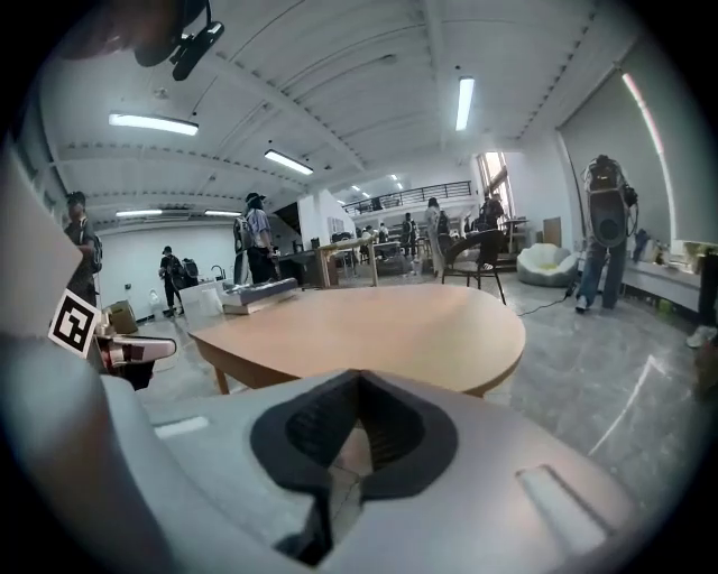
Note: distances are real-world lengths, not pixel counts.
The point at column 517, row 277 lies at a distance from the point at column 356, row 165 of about 3.99 m.
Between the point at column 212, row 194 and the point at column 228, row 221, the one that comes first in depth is the point at column 212, row 194.
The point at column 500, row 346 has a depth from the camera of 0.18 m.
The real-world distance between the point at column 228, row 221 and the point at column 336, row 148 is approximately 4.14 m.
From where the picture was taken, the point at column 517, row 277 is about 2.16 m away.
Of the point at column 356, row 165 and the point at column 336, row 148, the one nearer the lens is the point at column 336, row 148.
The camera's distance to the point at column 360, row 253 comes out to 5.11 m.
